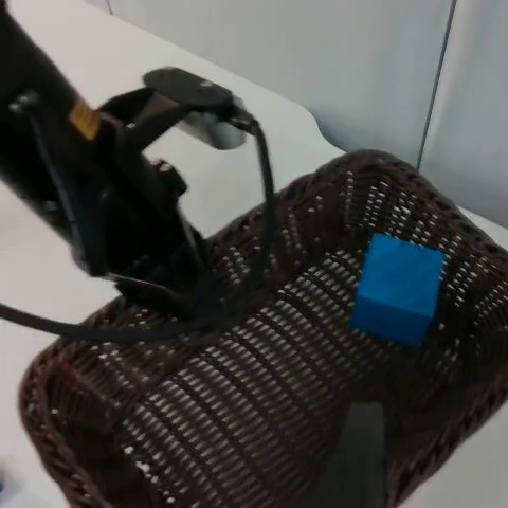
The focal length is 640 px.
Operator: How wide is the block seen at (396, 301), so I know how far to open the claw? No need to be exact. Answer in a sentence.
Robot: The width across the block seen at (396, 301) works out to 6 centimeters.
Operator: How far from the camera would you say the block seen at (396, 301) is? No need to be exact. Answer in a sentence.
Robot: The depth at the block seen at (396, 301) is 50 centimeters.
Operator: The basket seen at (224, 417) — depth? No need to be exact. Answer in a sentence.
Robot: In this image, the depth of the basket seen at (224, 417) is roughly 51 centimeters.
